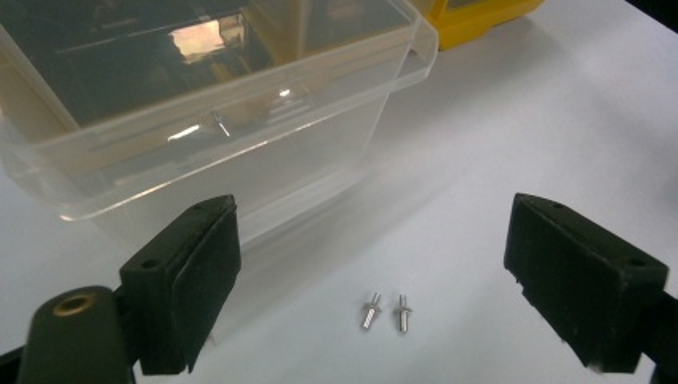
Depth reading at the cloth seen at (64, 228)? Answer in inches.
I can't find the cloth in this picture.

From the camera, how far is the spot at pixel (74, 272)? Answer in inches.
Somewhere near 6.1 inches.

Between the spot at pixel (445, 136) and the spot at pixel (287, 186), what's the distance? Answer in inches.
Best guess: 4.5 inches.

